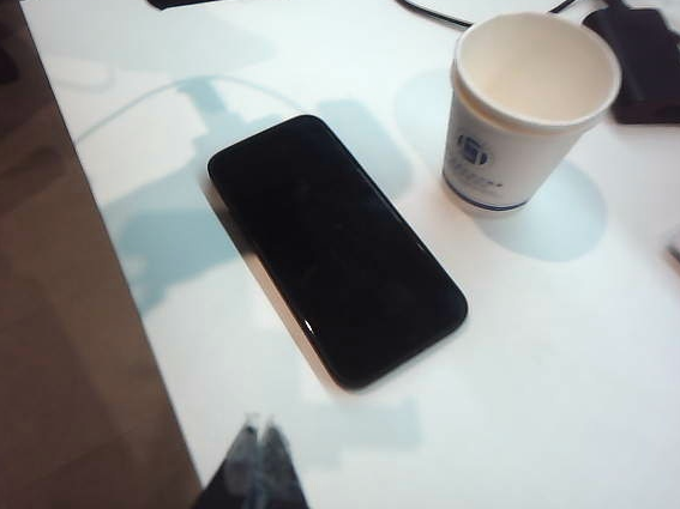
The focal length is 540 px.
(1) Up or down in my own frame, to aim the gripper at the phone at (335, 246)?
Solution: down
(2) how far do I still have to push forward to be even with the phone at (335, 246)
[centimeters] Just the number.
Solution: 18.7
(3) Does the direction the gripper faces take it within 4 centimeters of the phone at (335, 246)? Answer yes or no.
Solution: no
